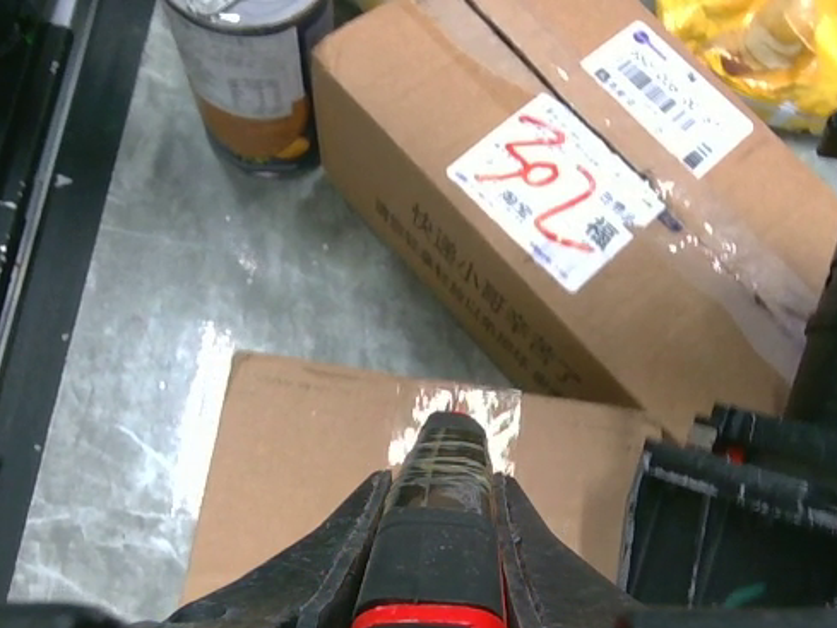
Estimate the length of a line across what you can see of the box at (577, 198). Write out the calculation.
True span ≈ 16.5 cm
Endpoints: (461, 319), (704, 69)
Apparent span = √((704 - 461)² + (319 - 69)²) = 349 px
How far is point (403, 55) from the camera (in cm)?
29.2
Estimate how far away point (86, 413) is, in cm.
32.6
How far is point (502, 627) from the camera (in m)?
0.09
